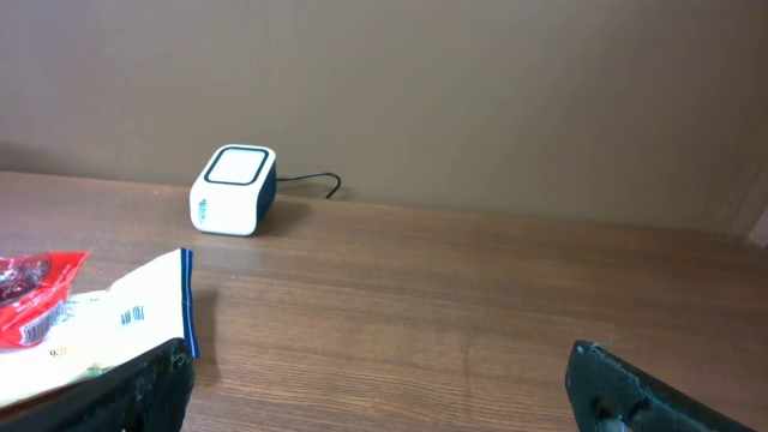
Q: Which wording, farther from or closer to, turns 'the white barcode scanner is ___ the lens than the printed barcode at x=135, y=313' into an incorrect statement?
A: Closer to
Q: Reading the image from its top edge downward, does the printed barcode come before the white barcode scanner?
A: No
